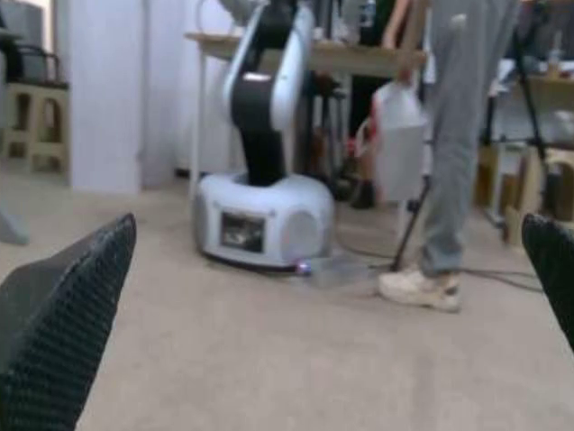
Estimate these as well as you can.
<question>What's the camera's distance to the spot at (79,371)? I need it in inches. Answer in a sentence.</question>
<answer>The spot at (79,371) lies at roughly 3.5in from the camera.</answer>
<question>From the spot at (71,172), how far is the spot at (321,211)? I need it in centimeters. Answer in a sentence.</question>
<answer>The actual distance between the spot at (71,172) and the spot at (321,211) is close to 137.0cm.</answer>
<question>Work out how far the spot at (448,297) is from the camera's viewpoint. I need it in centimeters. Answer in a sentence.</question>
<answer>The distance between the lens and the spot at (448,297) is 133.5cm.</answer>
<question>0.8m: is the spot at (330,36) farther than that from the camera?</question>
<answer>Yep</answer>
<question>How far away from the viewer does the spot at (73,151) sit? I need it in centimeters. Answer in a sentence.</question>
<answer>Measured from the camera, the spot at (73,151) is 216.9cm away.</answer>
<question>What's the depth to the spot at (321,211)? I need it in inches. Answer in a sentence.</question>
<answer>From the viewpoint of this photo, the spot at (321,211) is 59.9in away.</answer>
